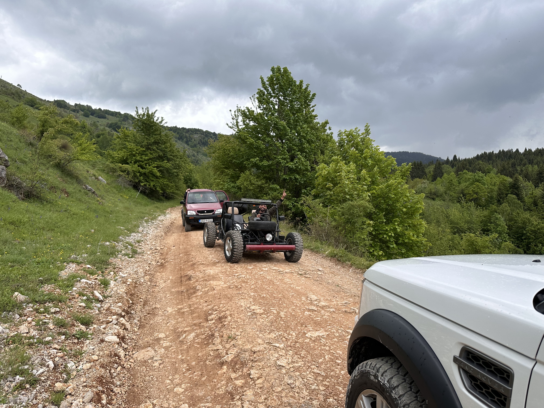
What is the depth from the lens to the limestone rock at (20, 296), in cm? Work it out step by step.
Edge pixels: (13, 294), (27, 300)
Physical size across the line of sight ≈ 22.8 cm
Size in pixels = √((27 − 13)² + (300 − 294)²) = 15 px
Focal length ≈ 280 px
Depth = focal length × physical size ÷ size in pixels = 280 × 22.8 ÷ 15 = 425.6 cm
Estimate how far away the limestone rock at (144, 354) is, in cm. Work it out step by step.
Edge pixels: (134, 358), (154, 351)
Physical size across the line of sight ≈ 27.0 cm
Size in pixels = √((154 − 134)² + (358 − 351)²) = 21 px
Depth = focal length × physical size ÷ size in pixels = 280 × 27.0 ÷ 21 = 360.0 cm
